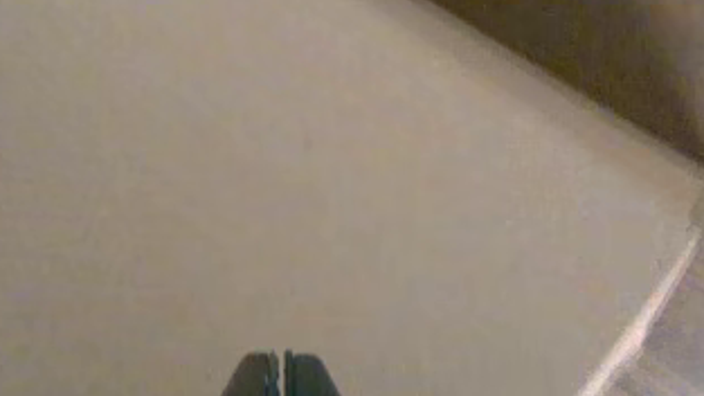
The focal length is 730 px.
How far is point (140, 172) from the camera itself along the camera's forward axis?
14.4cm

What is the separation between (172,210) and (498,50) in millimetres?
168

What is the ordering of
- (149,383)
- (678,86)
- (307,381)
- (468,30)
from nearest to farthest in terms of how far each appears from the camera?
(307,381), (149,383), (678,86), (468,30)

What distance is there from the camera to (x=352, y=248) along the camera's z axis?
141 millimetres

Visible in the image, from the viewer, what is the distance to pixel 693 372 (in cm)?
25.5

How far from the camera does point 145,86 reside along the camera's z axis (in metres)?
0.159

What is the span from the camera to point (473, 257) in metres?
0.146

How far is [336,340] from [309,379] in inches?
1.73

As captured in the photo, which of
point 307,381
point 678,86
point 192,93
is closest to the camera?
point 307,381

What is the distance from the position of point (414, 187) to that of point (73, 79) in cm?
7.8

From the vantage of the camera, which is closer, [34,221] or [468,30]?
[34,221]

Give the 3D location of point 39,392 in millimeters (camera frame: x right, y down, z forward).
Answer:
(-49, 30, 113)

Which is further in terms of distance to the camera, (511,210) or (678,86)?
(678,86)

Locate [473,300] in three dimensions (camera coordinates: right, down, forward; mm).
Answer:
(22, 18, 140)

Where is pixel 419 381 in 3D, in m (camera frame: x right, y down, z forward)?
(0.011, 0.030, 0.128)

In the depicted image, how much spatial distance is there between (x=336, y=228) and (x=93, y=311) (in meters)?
0.048

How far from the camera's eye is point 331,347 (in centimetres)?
12.8

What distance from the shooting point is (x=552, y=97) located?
0.869ft

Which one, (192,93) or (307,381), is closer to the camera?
(307,381)

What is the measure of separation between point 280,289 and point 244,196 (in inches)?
0.87

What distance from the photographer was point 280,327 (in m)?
0.128

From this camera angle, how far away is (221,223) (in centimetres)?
13.9

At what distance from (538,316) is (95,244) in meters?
0.083
